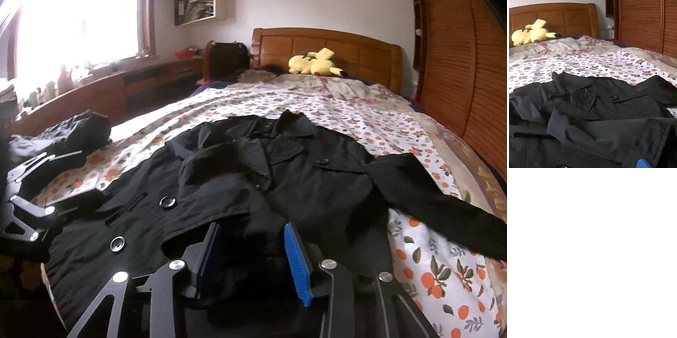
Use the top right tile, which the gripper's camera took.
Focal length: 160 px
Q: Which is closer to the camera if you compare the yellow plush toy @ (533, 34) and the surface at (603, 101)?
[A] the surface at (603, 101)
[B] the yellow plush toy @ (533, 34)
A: [A]
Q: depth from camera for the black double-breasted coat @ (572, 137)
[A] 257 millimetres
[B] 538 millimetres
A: [A]
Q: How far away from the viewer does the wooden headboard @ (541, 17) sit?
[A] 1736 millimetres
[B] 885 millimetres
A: [A]
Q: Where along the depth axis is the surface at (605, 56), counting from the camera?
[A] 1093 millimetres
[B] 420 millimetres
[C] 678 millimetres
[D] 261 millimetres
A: [A]
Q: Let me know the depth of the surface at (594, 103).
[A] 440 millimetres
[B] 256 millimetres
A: [A]
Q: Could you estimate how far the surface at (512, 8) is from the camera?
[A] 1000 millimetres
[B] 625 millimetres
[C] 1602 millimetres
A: [C]
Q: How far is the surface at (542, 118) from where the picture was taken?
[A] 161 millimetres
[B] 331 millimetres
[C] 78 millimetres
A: [B]
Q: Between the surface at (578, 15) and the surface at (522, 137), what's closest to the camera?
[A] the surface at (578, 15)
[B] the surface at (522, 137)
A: [B]
